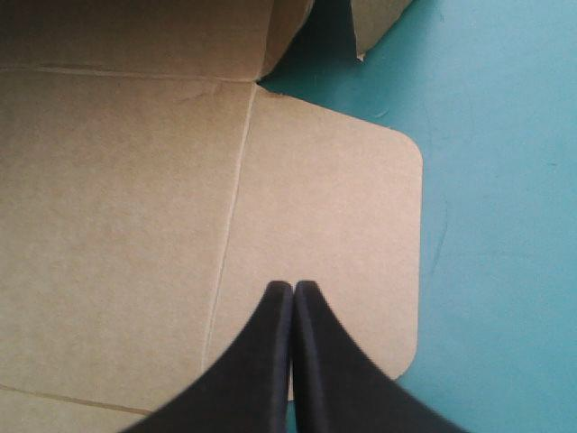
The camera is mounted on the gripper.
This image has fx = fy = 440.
distance from camera to the spot at pixel [330, 164] in centimeters? Digits only.
=> 23.4
does the camera sit more than 10 cm from the spot at pixel [138, 198]
Reply YES or NO.
=> YES
Camera distance of the spot at pixel [114, 61] in centimeters? Digits only.
=> 27.3
Which sits in front relative to the camera, the spot at pixel [315, 408] or the spot at pixel [272, 32]?
=> spot at pixel [315, 408]
Find out if the spot at pixel [544, 133] is farther than 50 cm from the camera
Reply YES or NO.
=> NO
Quick check: how far is the spot at pixel [272, 32] from the spot at pixel [138, 198] in centimeters? Digits only.
=> 12.5
Camera-to-spot at pixel [462, 17] range in centimeters? Digits only.
=> 25.6
Checking: how far is the spot at pixel [330, 164] from the spot at pixel [114, 61] in centimeters? Digits only.
=> 14.9
